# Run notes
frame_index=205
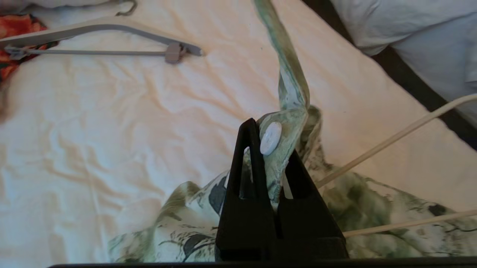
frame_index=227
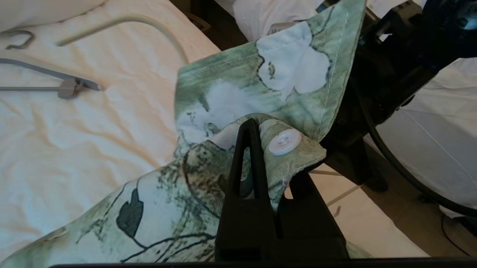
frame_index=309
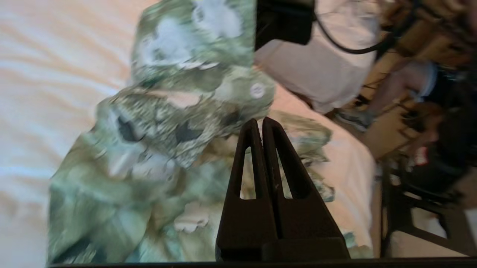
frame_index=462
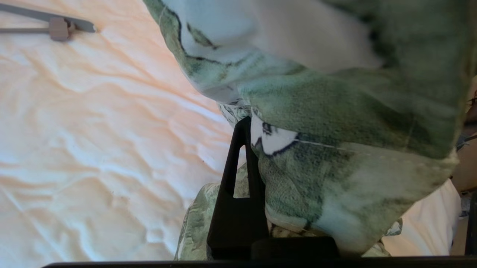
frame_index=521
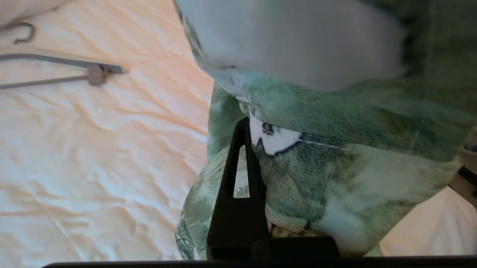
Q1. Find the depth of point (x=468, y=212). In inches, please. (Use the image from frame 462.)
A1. Around 18.5 inches.

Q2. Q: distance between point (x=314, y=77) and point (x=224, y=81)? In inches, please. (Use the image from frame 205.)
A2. They're about 6.9 inches apart.

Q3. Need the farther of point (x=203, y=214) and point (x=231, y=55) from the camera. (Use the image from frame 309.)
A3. Point (x=203, y=214) is further.

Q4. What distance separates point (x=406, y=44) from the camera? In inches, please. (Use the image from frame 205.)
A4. Point (x=406, y=44) sits about 29.7 inches away.

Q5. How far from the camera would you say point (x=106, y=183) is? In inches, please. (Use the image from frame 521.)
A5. I'd say 15.9 inches.

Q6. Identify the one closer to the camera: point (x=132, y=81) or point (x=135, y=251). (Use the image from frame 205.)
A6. Point (x=135, y=251), I think.

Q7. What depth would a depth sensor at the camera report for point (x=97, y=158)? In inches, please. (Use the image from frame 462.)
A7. It's 13.3 inches away.

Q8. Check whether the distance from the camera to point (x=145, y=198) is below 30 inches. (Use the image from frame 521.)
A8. Yep

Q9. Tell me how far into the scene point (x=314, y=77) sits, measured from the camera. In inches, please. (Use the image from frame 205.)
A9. That's 18.2 inches.

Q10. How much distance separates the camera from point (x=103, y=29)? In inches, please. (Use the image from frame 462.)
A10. Maybe 18.6 inches.

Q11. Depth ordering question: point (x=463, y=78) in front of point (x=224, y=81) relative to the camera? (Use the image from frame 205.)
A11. Nope

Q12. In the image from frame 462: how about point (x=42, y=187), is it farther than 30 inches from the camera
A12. Nope

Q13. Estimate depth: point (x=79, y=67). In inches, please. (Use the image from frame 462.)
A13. Close to 16.2 inches.

